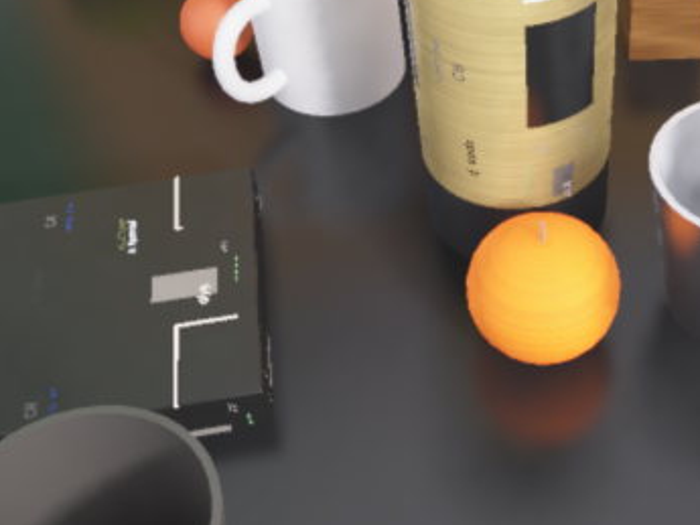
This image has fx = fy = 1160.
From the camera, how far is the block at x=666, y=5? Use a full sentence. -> The estimated depth of the block at x=666, y=5 from the camera is 59.9 centimeters.
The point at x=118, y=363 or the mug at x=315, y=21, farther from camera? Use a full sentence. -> Between the mug at x=315, y=21 and the point at x=118, y=363, the one that lies farther from the camera is the mug at x=315, y=21.
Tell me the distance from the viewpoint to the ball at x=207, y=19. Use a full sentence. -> In this image, the depth of the ball at x=207, y=19 is roughly 64.0 centimeters.
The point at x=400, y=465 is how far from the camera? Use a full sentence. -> Along the camera's viewing axis, the point at x=400, y=465 is 47.8 centimeters out.
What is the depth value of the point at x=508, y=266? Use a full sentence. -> The point at x=508, y=266 is at a depth of 46.7 centimeters.
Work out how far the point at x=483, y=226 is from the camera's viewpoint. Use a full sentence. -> From where the picture was taken, the point at x=483, y=226 is about 52.5 centimeters away.
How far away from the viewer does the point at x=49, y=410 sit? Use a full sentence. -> The depth of the point at x=49, y=410 is 49.2 centimeters.
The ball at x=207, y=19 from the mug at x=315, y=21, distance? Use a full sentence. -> Between the ball at x=207, y=19 and the mug at x=315, y=21, the distance is 8.3 centimeters.
